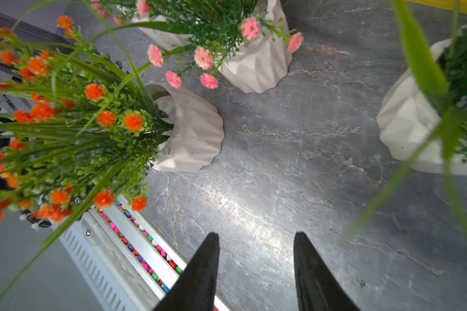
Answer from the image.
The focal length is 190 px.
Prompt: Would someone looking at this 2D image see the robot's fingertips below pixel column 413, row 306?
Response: No

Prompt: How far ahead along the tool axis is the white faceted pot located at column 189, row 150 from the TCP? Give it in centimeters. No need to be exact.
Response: 11 cm

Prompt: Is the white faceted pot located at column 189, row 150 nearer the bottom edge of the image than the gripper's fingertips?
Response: No

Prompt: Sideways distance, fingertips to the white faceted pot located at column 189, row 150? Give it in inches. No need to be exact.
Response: Left 3 in

